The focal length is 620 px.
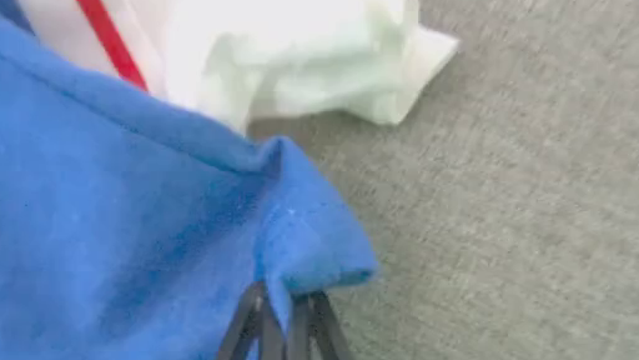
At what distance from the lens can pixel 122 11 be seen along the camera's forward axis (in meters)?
0.11

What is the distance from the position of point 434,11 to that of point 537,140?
3.6cm

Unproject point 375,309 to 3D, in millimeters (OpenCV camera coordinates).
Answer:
(10, 25, 120)

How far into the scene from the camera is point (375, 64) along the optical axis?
4.30 inches

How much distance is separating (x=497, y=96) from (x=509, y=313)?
1.77 inches

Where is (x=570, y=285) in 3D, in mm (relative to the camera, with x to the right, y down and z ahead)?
(48, 20, 120)

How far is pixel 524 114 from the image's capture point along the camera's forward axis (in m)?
0.13

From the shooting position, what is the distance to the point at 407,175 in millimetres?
128

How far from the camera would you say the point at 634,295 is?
0.12 m

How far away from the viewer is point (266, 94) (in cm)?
11.2

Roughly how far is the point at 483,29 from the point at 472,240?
0.05 m

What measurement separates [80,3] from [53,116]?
0.072 ft

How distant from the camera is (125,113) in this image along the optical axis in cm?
10.6

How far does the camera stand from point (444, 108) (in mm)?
132

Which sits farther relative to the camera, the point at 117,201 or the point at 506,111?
the point at 506,111

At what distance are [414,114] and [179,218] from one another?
5.4cm

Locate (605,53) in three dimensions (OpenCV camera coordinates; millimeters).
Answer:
(60, -27, 136)

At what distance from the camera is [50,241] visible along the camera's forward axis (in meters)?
0.11

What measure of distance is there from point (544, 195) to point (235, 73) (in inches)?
2.58
